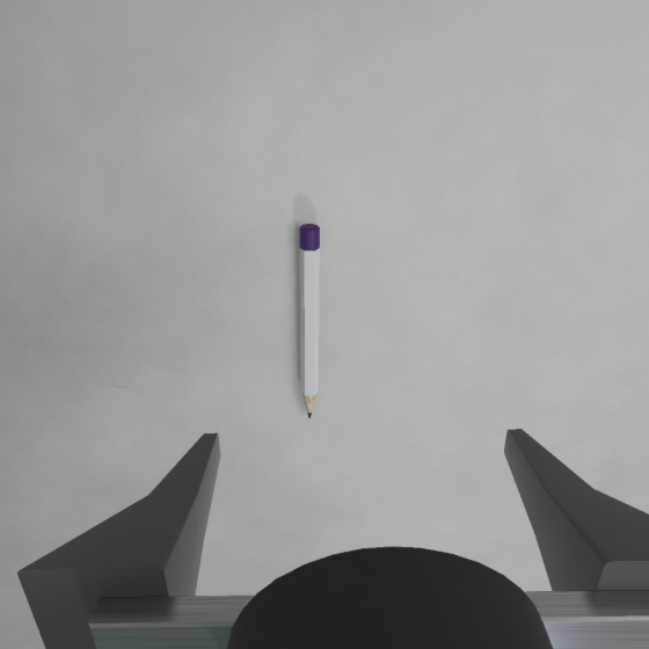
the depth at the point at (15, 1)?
I'd say 24.3 cm.
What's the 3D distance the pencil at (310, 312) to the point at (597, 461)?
roughly 21.2 cm
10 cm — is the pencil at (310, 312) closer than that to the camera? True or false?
false
